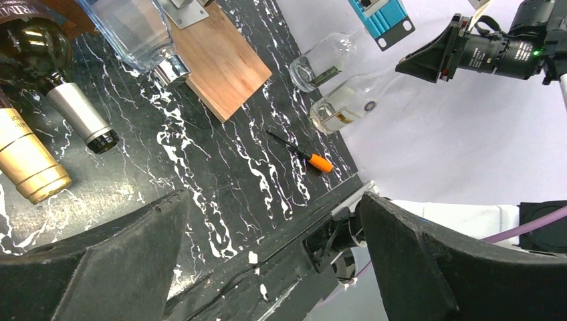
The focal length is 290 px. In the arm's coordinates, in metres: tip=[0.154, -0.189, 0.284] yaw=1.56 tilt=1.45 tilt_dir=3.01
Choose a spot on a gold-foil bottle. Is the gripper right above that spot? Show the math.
Gold-foil bottle: pixel (38, 176)
Spot straight below the gripper: (105, 268)
Gap right in the image ~ -0.091 m
Gap up in the image ~ 0.029 m
Image right, in the arm's axes = (cos(yaw), sin(yaw)) = (cos(1.56), sin(1.56)) = (0.011, 1.000)
Image up, in the arm's axes = (-sin(yaw), cos(yaw)) = (-1.000, 0.011)
Move = gap right * image right + gap up * image up = -0.091 * (0.011, 1.000) + 0.029 * (-1.000, 0.011) = (-0.030, -0.091) m
Goal = tip + move = (0.154, -0.189) + (-0.030, -0.091) = (0.124, -0.280) m
Length of the move = sqrt((-0.030)**2 + (-0.091)**2) = 0.096 m
Lined up (within 0.02 m)? 0.096 >= 0.02, so no
